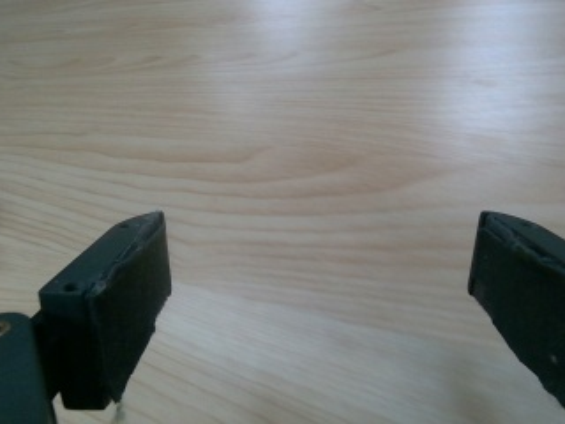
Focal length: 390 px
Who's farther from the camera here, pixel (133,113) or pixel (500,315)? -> pixel (133,113)
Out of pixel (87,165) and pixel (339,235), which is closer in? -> pixel (339,235)
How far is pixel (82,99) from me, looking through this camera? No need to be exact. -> ~0.29 m
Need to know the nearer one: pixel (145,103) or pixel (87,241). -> pixel (87,241)
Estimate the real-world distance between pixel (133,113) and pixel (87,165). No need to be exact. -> ~0.05 m
